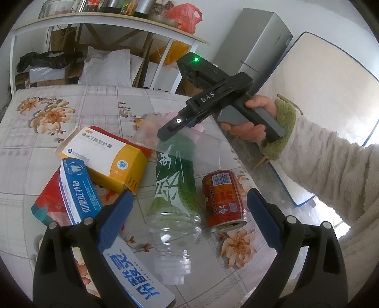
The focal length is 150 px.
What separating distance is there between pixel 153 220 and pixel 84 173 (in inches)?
4.04

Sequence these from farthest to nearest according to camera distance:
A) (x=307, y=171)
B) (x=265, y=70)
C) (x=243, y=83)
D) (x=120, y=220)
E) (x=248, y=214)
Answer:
1. (x=265, y=70)
2. (x=248, y=214)
3. (x=307, y=171)
4. (x=243, y=83)
5. (x=120, y=220)

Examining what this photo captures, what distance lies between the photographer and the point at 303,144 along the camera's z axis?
8.46 inches

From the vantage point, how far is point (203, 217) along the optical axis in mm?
231

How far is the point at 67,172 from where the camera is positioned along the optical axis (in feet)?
0.407

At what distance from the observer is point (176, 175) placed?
188mm

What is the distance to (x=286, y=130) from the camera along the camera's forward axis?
0.738 ft

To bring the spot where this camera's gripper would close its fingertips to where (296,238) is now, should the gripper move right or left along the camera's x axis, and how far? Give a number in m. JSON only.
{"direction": "right", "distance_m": 0.056}

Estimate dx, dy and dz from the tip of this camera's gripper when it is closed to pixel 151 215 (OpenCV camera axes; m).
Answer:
(-0.045, 0.040, 0.021)

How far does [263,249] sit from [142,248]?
233 millimetres

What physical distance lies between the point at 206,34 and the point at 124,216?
2247mm

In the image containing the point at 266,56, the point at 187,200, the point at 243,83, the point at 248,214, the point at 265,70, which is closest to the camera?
the point at 187,200

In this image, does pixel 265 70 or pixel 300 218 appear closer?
pixel 300 218

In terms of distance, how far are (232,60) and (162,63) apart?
1.037 meters

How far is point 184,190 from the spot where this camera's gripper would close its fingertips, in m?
0.046

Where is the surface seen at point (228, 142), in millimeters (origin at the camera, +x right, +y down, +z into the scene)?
(115, -24, 438)

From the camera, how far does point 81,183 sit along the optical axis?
0.429 ft

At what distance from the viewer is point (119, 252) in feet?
0.329

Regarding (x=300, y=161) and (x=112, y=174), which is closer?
(x=112, y=174)

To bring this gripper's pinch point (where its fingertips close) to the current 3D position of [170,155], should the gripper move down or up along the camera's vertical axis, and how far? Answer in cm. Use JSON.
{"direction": "up", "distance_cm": 2.8}

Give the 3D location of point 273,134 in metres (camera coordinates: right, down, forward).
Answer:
(0.146, -0.029, 0.224)

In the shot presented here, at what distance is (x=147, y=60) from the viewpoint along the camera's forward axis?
4.180 ft

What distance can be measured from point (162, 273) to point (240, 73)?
277 millimetres

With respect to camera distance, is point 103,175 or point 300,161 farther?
point 300,161

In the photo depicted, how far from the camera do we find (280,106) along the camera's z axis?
0.226 m

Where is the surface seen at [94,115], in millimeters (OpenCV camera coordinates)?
(-224, -83, 279)

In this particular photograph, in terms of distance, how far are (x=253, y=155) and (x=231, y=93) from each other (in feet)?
4.831
